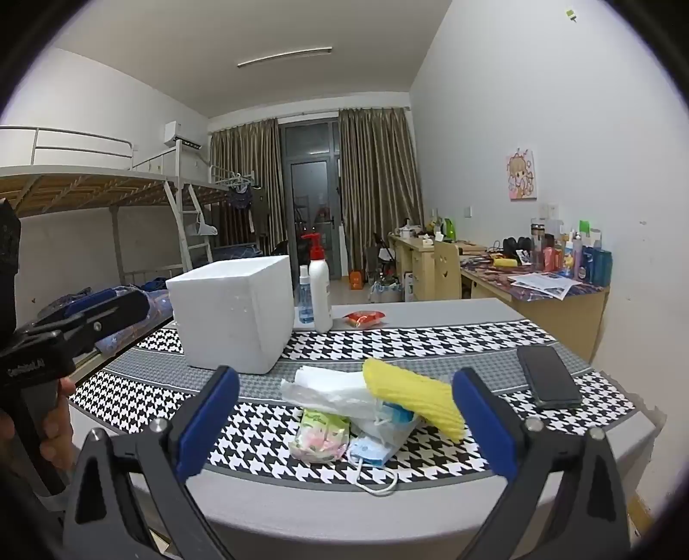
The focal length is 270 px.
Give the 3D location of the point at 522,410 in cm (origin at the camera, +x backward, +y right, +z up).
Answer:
(-25.2, 22.4, -14.7)

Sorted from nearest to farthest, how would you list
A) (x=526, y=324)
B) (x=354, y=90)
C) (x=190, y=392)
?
(x=190, y=392) < (x=526, y=324) < (x=354, y=90)

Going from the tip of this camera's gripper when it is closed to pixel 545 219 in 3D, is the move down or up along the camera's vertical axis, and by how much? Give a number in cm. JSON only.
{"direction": "up", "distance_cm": 44.5}

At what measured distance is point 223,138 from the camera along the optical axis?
3.54m

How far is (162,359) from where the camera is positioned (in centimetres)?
43.3

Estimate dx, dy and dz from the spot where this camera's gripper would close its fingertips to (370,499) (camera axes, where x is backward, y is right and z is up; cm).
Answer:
(-5.0, 2.1, -14.4)

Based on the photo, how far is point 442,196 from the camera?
281.2 centimetres

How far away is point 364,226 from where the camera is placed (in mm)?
3838

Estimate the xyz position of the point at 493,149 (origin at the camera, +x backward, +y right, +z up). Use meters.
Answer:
(-1.491, 1.084, 1.052)

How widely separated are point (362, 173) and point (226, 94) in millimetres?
2499

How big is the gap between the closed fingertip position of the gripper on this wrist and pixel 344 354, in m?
0.33

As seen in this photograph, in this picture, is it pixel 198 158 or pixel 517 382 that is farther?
pixel 198 158

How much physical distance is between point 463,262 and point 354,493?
116.7 centimetres

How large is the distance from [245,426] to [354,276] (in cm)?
337.5

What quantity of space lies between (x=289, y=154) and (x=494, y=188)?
329.4cm

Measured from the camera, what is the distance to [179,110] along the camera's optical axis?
2.62 m

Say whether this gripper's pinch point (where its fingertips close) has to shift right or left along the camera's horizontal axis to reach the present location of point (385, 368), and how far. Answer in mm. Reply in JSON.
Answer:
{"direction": "right", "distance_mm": 36}

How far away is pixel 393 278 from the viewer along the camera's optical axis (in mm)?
2829

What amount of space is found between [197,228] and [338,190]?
2.44m

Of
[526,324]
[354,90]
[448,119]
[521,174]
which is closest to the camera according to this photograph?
[526,324]

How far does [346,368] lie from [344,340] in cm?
9.9

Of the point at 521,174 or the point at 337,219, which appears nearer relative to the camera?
the point at 521,174

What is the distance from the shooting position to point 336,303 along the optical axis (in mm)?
3086

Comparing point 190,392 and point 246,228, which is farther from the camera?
point 246,228

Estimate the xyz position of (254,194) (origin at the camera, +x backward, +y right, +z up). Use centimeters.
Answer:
(-334.1, -125.6, 138.2)

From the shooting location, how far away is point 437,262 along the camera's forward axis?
1411 mm

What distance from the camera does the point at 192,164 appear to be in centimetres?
323.7
